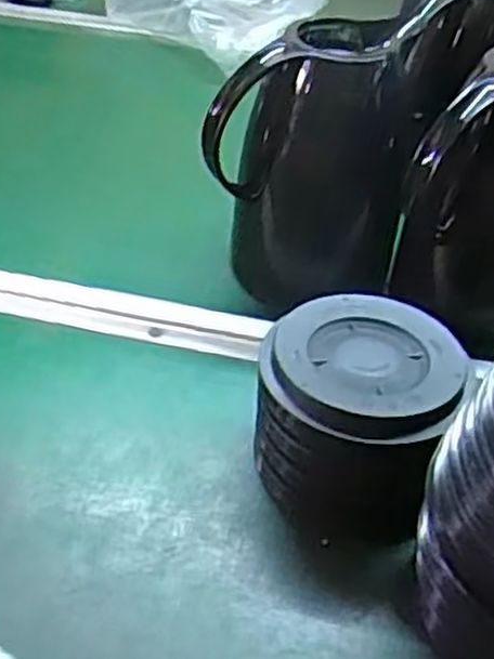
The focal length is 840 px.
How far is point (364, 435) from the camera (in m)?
0.457
